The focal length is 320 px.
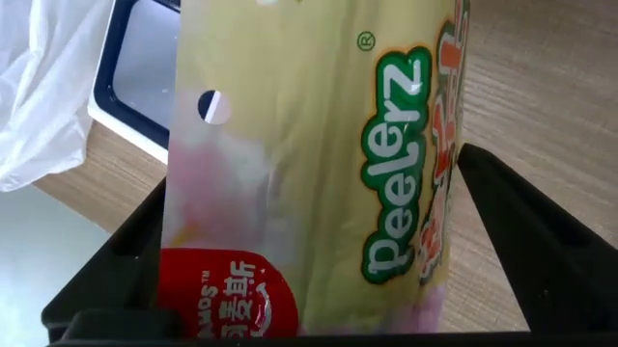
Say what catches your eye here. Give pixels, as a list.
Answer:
- pouch (309, 173)
- scanner (135, 66)

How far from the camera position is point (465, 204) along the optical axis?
0.659 ft
